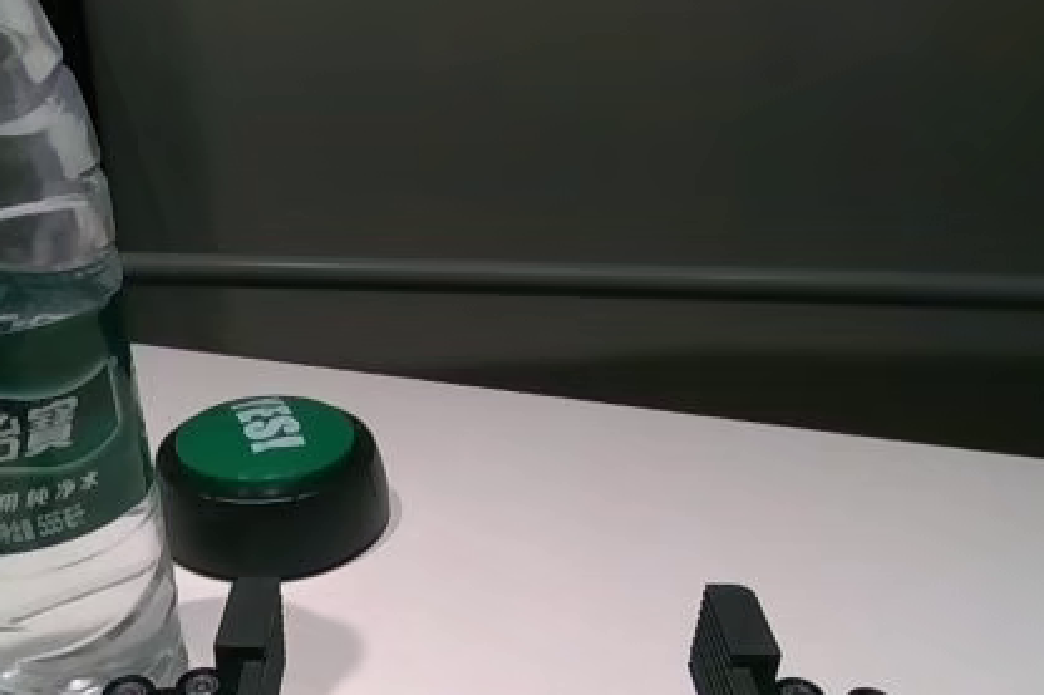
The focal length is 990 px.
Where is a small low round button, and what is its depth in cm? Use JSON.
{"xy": [274, 480], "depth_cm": 31.4}
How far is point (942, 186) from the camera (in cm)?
80.4
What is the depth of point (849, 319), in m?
0.874
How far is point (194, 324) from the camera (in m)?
0.969
